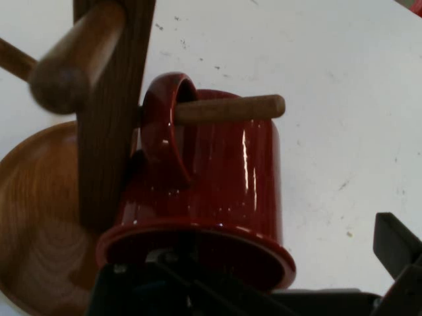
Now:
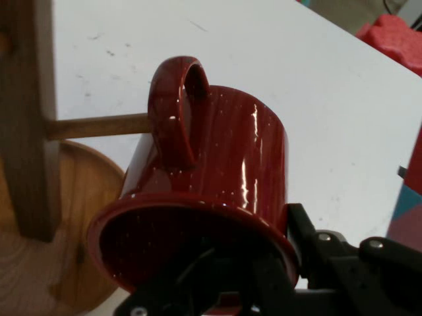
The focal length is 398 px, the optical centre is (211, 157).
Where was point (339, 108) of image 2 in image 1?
[403, 90]
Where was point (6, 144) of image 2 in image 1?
[89, 133]
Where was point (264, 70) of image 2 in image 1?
[322, 47]
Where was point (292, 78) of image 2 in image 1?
[352, 56]
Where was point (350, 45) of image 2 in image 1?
[411, 20]
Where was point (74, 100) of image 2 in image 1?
hidden
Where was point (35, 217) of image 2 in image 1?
[101, 208]
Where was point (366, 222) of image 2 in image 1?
out of view
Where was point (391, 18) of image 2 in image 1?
out of view
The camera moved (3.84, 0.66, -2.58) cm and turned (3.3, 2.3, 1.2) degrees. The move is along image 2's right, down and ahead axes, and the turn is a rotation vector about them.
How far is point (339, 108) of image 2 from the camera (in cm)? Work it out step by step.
Match in image 1: (403, 90)
Lens distortion: small
Corrected for the turn = (403, 90) rotated by (-3.3, -2.3, -1.2) degrees = (381, 111)
Disparity in x = 381 - 339 = 42 px
Pixels from centre = 381 - 211 = 170 px
Depth = (focal length × move right - pixels from centre × move ahead) / disparity = (398 × 3.84 - 170 × (-2.58)) / 42 = (1528.32 - (-438.6)) / 42 = 1966.92 / 42 = 46.8 cm
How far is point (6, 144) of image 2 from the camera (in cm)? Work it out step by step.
Match in image 1: (89, 133)
Lens distortion: small
Corrected for the turn = (89, 133) rotated by (-3.3, -2.3, -1.2) degrees = (71, 159)
Disparity in x = 71 - 6 = 65 px
Pixels from centre = 71 - 211 = -140 px
Depth = (focal length × move right - pixels from centre × move ahead) / disparity = (398 × 3.84 - (-140) × (-2.58)) / 65 = (1528.32 - 361.2) / 65 = 1167.12 / 65 = 18.0 cm
